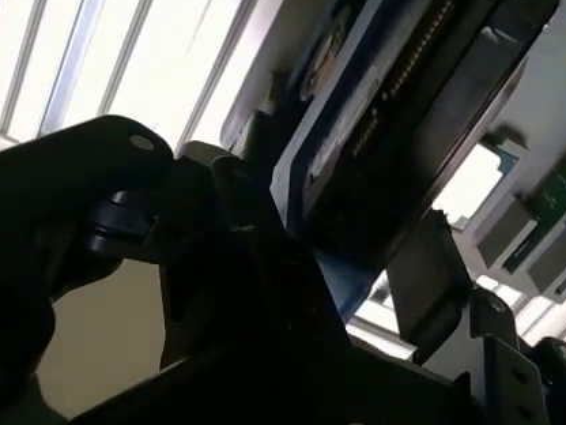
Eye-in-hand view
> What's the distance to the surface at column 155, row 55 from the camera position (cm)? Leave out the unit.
25.2
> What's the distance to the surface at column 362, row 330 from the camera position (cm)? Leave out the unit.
33.3
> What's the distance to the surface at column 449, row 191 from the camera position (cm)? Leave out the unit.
25.6
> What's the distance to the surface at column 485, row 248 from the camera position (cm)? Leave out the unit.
27.6
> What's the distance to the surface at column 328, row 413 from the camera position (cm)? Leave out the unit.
6.4
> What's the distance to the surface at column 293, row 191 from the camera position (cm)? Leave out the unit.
12.2
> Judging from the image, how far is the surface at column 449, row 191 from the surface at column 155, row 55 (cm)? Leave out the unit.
15.3
